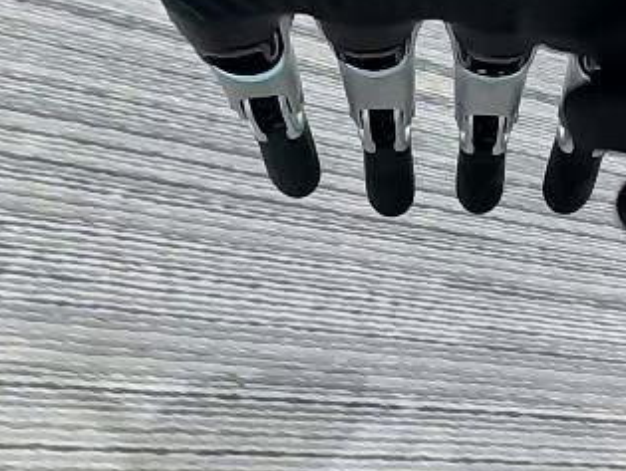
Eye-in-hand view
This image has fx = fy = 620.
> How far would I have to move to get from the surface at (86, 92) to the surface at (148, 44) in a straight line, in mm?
Roughly 47 mm
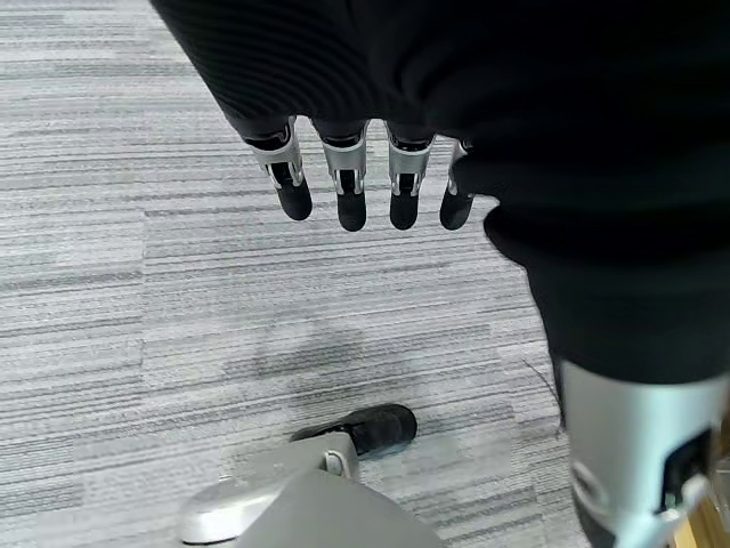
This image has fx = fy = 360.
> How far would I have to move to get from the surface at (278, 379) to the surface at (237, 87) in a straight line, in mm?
Roughly 490 mm
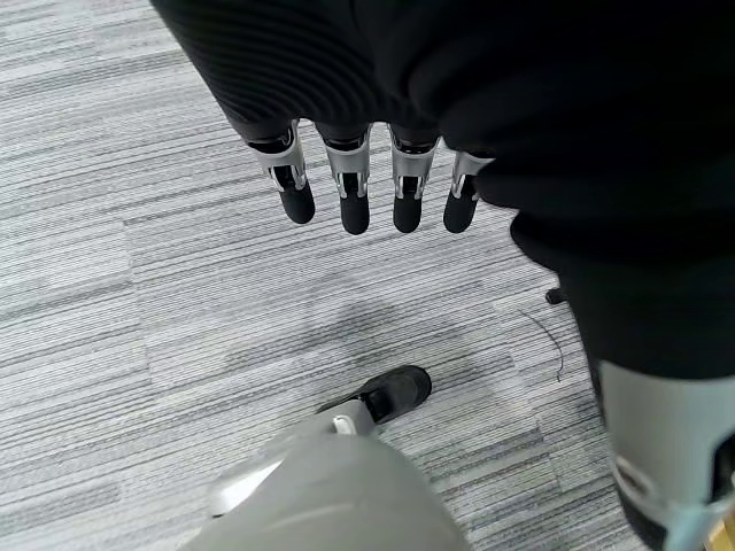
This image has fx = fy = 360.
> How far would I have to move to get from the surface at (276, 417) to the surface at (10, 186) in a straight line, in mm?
Roughly 572 mm
